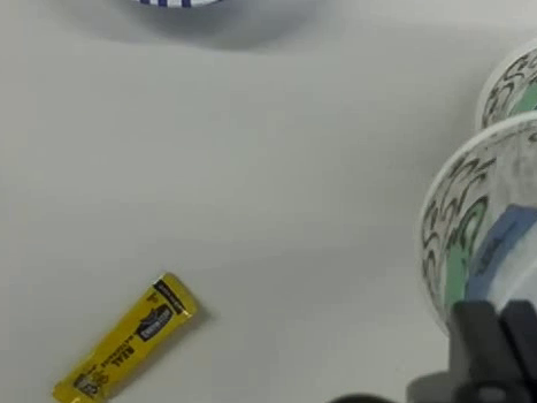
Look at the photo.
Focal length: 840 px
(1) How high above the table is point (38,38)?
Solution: 0 millimeters
